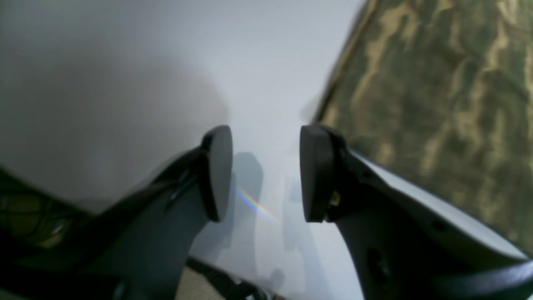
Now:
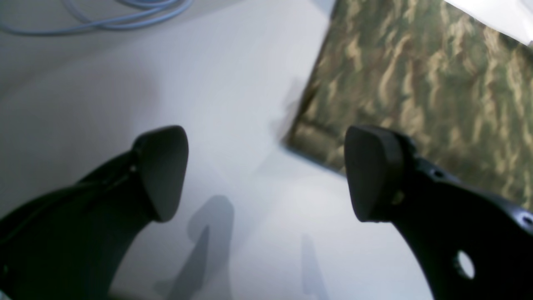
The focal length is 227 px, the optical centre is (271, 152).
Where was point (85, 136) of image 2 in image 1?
[66, 13]
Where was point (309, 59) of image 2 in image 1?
out of view
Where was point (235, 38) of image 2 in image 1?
out of view
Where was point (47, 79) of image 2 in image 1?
out of view
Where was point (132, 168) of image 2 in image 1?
on the gripper
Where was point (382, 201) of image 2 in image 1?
on the gripper
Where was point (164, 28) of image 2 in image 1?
out of view
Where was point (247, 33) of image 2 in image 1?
out of view
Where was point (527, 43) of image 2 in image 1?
out of view
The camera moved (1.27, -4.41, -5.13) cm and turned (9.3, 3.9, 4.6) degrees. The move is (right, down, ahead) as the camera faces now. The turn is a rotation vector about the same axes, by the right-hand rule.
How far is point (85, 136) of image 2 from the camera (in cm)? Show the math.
In image 1: (66, 13)
Lens distortion: small
With the camera's turn undone = (66, 13) rotated by (-9.3, -3.9, -4.6) degrees = (45, 69)
Disparity in y = 69 - 136 = -67 px
Pixels from centre = 69 - 152 = -83 px
Depth = (focal length * move down - pixels from centre * move ahead) / disparity = (227 * (-4.41) - (-83) * (-5.13)) / (-67) = (-1001.07 - 425.79) / (-67) = -1426.86 / (-67) = 21.3 cm
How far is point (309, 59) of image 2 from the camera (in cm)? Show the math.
In image 1: out of view, so can't triangulate
Depth by eye: about 28.1 cm
